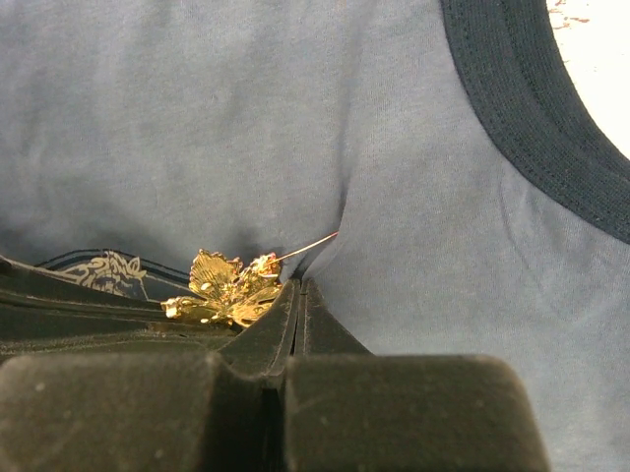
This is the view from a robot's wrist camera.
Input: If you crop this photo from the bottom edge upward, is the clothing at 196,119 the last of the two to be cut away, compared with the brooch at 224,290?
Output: yes
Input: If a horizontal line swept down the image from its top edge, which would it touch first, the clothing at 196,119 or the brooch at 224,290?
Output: the clothing
